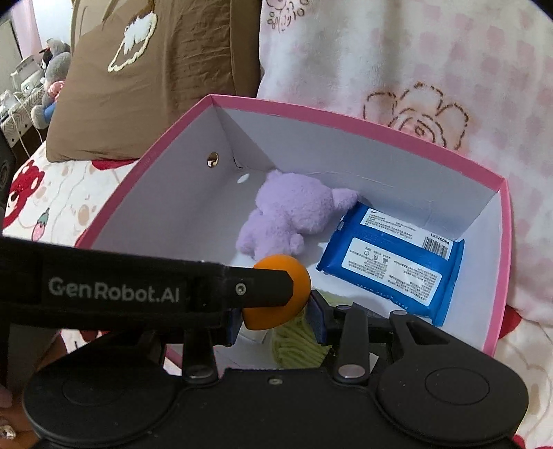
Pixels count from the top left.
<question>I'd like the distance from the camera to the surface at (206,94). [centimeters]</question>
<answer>26.1 centimeters</answer>
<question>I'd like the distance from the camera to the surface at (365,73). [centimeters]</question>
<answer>17.1 centimeters</answer>
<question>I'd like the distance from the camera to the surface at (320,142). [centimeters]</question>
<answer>21.3 centimeters</answer>
